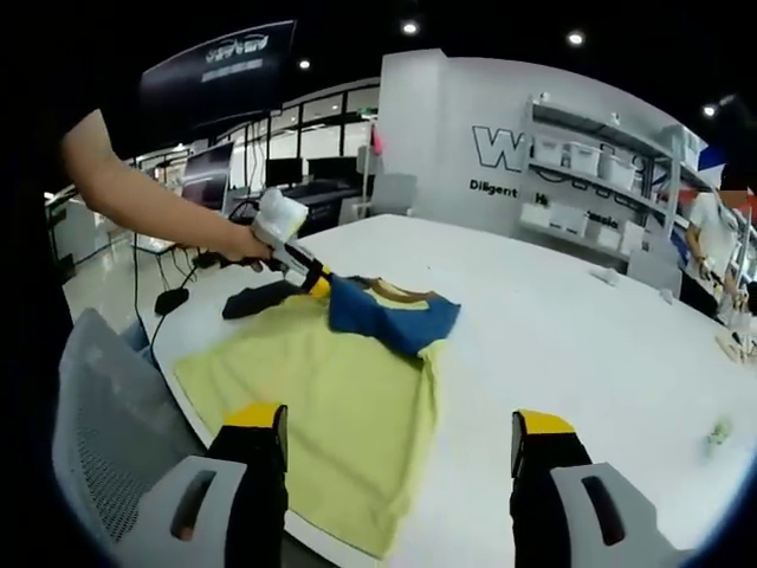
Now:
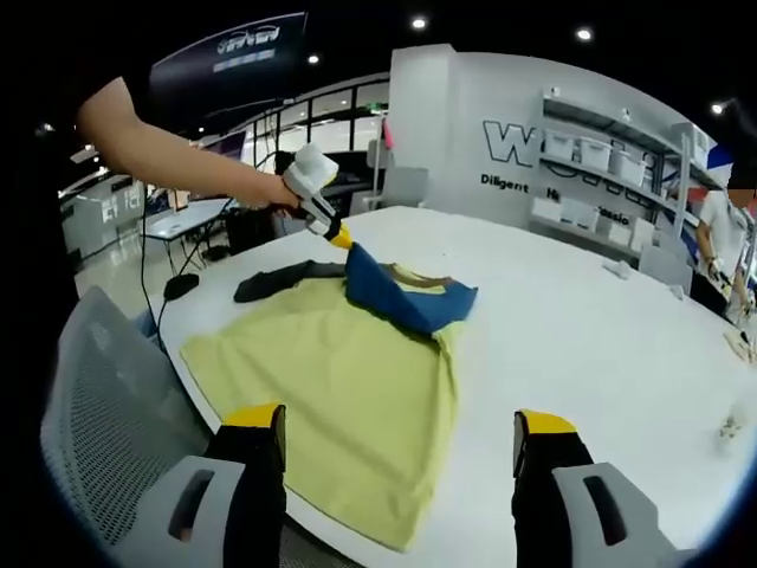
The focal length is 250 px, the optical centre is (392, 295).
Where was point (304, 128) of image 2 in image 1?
[295, 133]
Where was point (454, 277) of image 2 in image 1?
[438, 291]
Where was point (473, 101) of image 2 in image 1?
[463, 106]
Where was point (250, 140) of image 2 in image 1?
[240, 144]
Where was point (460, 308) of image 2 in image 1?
[443, 325]
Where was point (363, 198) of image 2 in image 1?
[353, 204]
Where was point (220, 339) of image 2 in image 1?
[210, 355]
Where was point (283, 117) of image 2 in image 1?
[273, 122]
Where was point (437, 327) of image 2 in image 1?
[419, 346]
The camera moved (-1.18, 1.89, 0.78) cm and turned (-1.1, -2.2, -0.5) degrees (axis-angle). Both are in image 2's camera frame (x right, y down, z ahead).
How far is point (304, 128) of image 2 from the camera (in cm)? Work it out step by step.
In image 1: (295, 133)
Lens distortion: too large to triangulate
Estimated depth ≈ 371.7 cm
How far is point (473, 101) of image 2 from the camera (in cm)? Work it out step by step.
In image 1: (463, 106)
Lens distortion: too large to triangulate
Estimated depth ≈ 200.3 cm
